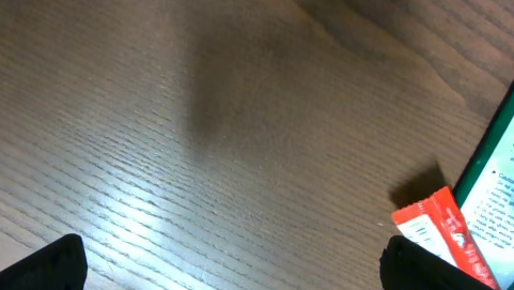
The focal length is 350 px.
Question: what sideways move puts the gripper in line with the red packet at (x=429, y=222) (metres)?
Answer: right 0.109 metres

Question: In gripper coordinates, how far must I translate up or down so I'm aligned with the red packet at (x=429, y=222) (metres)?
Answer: down 0.055 metres

